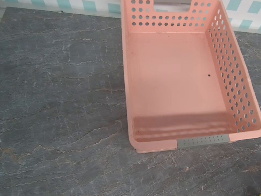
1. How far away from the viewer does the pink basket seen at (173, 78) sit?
approx. 15.1in
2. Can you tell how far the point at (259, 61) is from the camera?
approx. 15.8in
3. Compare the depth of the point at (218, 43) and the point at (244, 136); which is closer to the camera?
the point at (244, 136)
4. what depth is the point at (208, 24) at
approx. 16.6in
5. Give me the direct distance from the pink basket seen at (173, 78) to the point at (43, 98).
approx. 10.0in
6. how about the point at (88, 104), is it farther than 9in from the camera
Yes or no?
yes
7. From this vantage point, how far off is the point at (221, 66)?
approx. 14.3in
